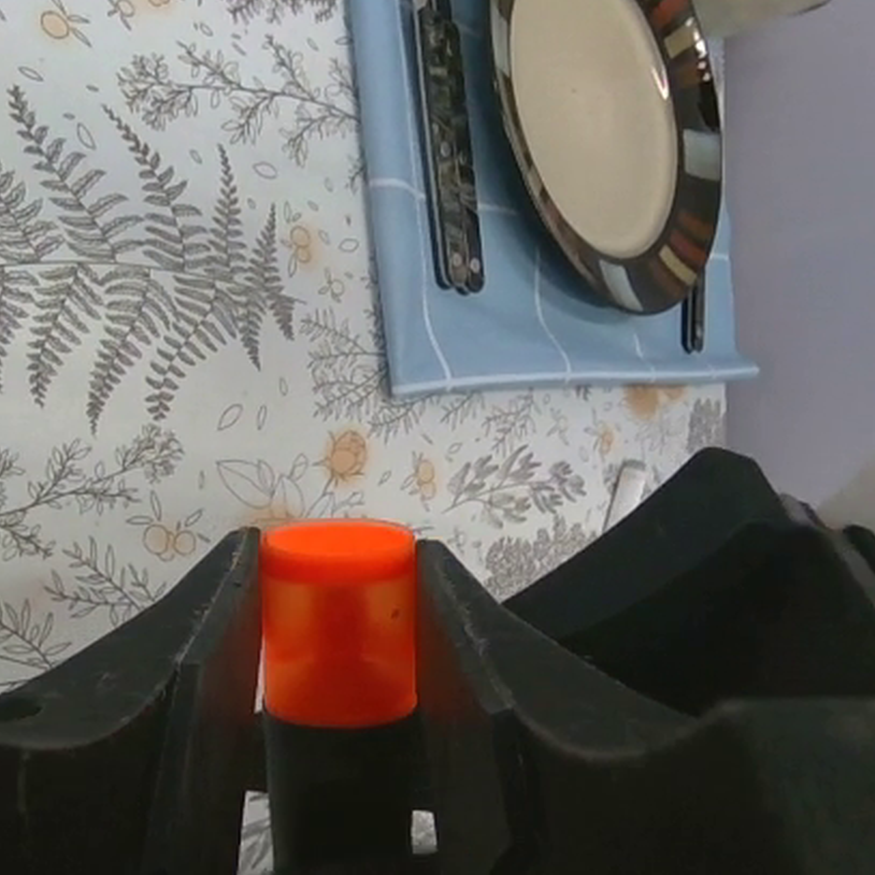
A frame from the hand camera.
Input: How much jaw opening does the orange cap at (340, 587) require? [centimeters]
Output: It's about 1.8 centimeters across.
